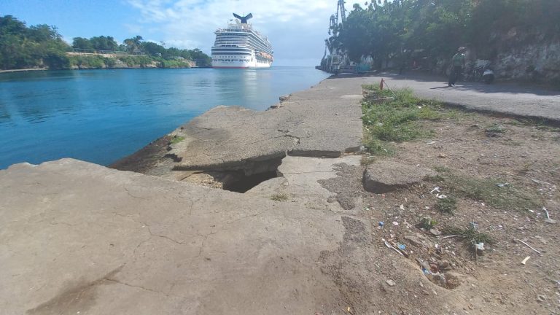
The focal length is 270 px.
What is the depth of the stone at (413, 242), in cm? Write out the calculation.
Opposite edges: (404, 236), (422, 245)
True span ≈ 17.0 cm
Span in the image = √((422 - 404)² + (245 - 236)²) = 20 px
Depth = focal length × true span / span in the image = 270 × 17.0 / 20 = 229.5 cm
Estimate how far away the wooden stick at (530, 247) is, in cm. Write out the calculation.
Opposite edges: (517, 239), (541, 254)
True span ≈ 22.8 cm
Span in the image = √((541 - 517)² + (254 - 239)²) = 28 px
Depth = focal length × true span / span in the image = 270 × 22.8 / 28 = 219.9 cm
